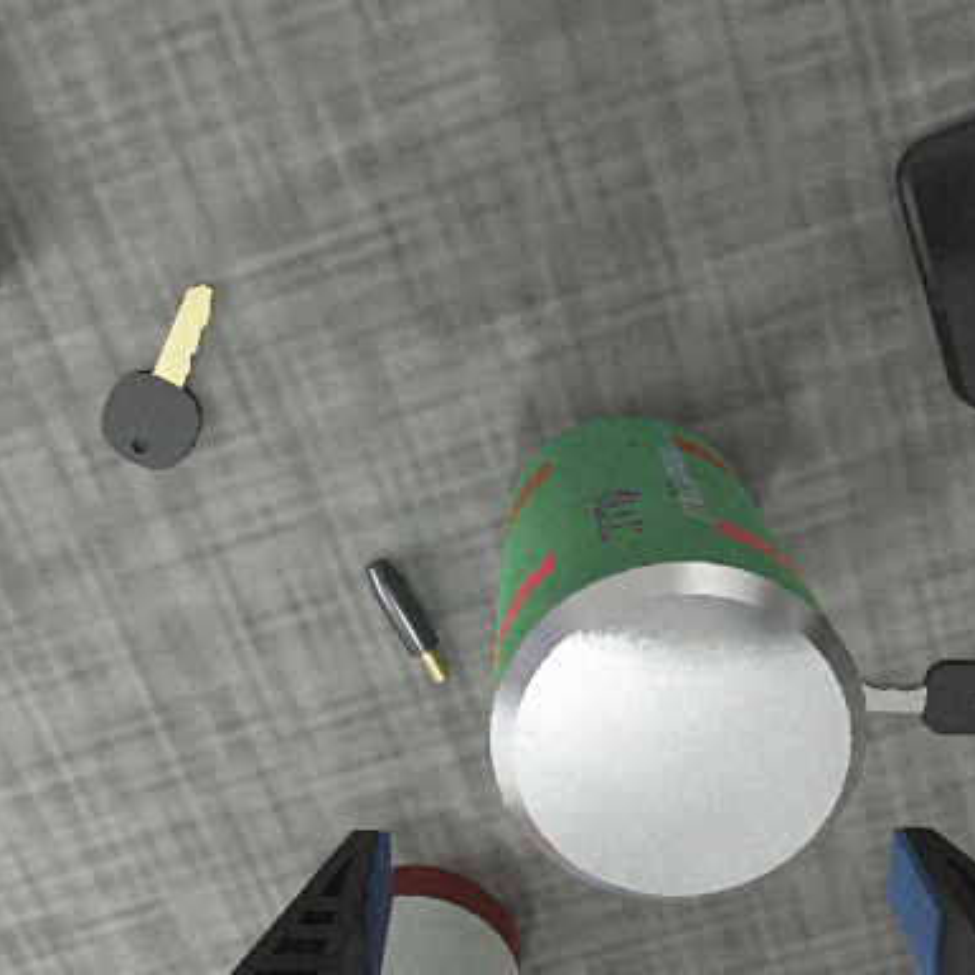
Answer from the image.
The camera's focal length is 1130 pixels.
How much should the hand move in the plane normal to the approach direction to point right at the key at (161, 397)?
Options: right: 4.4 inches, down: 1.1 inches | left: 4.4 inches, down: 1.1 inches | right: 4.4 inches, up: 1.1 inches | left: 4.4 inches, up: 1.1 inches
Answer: left: 4.4 inches, up: 1.1 inches
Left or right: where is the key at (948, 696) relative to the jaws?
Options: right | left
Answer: right
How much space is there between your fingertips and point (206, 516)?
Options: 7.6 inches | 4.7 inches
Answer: 7.6 inches
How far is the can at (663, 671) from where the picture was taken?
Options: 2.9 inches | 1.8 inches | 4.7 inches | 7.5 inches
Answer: 7.5 inches
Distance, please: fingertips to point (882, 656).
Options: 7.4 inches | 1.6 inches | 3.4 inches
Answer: 7.4 inches
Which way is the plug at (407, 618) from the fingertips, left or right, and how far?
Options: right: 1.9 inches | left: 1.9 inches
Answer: left: 1.9 inches
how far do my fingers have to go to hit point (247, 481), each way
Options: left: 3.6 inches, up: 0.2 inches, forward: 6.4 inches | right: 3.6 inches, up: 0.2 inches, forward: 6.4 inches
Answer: left: 3.6 inches, up: 0.2 inches, forward: 6.4 inches
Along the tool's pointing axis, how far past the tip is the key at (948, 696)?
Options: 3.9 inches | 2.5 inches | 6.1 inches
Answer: 6.1 inches
